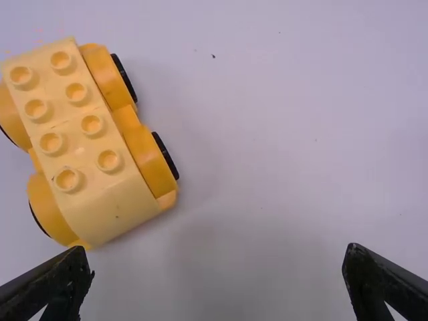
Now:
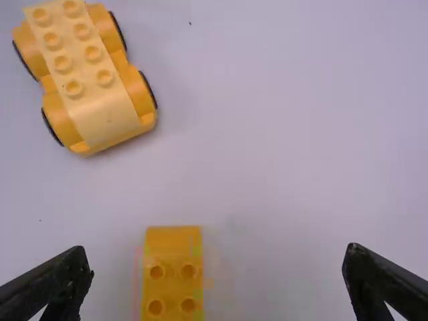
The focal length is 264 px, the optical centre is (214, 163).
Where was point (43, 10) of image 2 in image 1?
[25, 68]
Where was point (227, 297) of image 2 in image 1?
out of view
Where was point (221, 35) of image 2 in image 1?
[250, 69]
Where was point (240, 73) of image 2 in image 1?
[277, 118]
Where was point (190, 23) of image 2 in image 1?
[213, 57]
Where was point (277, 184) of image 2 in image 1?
[333, 265]
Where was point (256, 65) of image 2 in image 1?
[297, 106]
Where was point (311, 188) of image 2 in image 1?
hidden
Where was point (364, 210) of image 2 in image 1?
out of view
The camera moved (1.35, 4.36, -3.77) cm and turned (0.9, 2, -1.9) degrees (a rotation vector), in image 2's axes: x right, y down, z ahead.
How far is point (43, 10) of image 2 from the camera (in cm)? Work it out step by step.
In image 1: (25, 68)
Lens distortion: small
With the camera's turn undone = (25, 68) rotated by (-0.9, -2, 1.9) degrees = (15, 64)
Parallax in y = 64 - 10 = 54 px
Pixels from centre = 64 - 163 = -99 px
Depth = (focal length * move down - pixels from centre * move ahead) / parallax = (264 * 4.36 - (-99) * (-3.77)) / 54 = (1151.04 - 373.23) / 54 = 777.81 / 54 = 14.4 cm
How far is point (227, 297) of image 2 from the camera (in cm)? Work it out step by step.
In image 1: out of view, so can't triangulate
Estimated depth: about 15.3 cm
